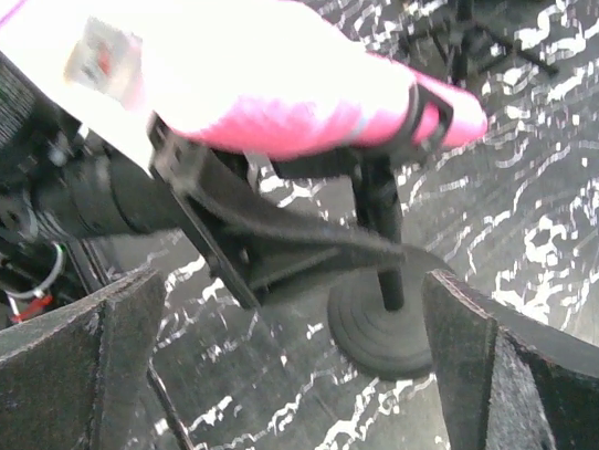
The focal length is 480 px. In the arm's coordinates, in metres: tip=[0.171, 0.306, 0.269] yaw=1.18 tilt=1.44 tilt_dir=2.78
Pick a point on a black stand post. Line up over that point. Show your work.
Black stand post: at (462, 25)
Spot straight below the gripper: (382, 421)
Gap right in the picture ≈ 0.107 m
Gap up in the picture ≈ 0.298 m
Picture right, in the arm's axes = (cos(yaw), sin(yaw)) = (cos(1.18), sin(1.18)) = (0.381, 0.925)
Picture up, in the arm's axes = (-sin(yaw), cos(yaw)) = (-0.925, 0.381)
Move = gap right × picture right + gap up × picture up = 0.107 × (0.381, 0.925) + 0.298 × (-0.925, 0.381) = (-0.235, 0.213) m
New position = tip + move = (0.171, 0.306) + (-0.235, 0.213) = (-0.064, 0.519) m
Length of the move = √((-0.235)² + 0.213²) = 0.317 m
Lined up before moving (within 0.02 m)? 0.317 ≥ 0.02, so no
